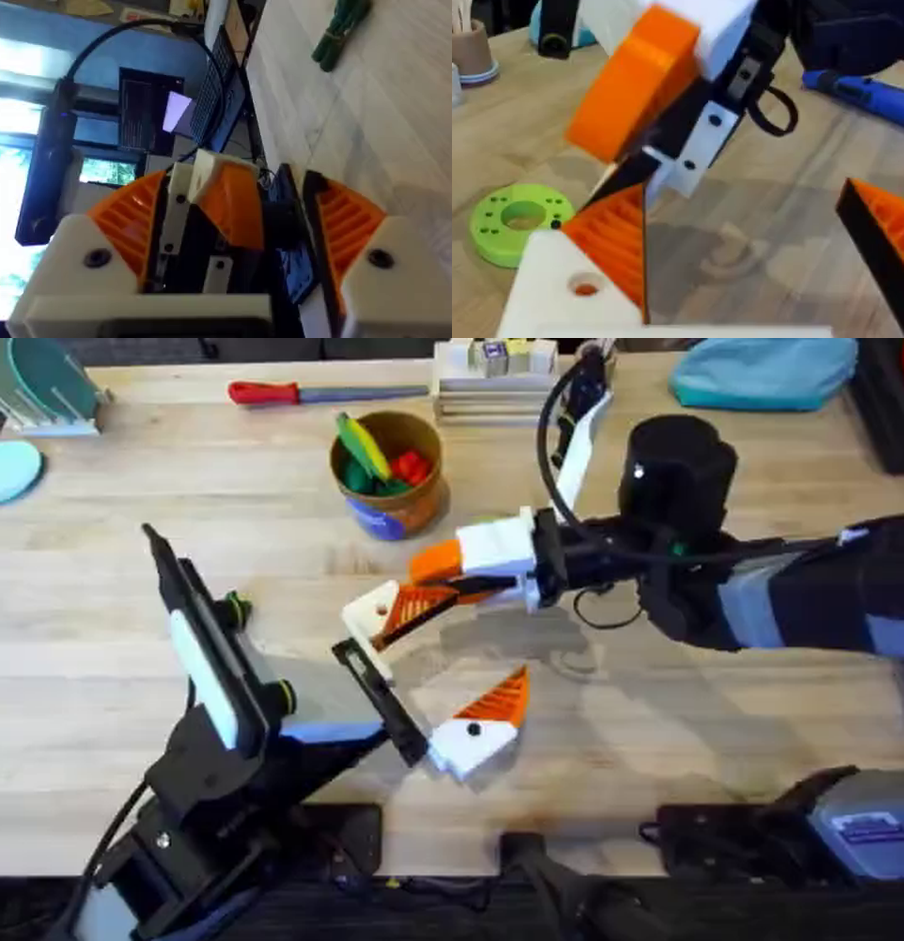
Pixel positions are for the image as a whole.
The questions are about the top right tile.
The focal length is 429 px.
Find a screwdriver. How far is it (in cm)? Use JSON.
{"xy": [878, 95], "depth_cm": 59.9}
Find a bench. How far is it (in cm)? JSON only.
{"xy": [783, 254], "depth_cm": 38.8}
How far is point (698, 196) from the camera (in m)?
0.44
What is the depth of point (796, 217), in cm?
43.0
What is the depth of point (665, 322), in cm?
32.4
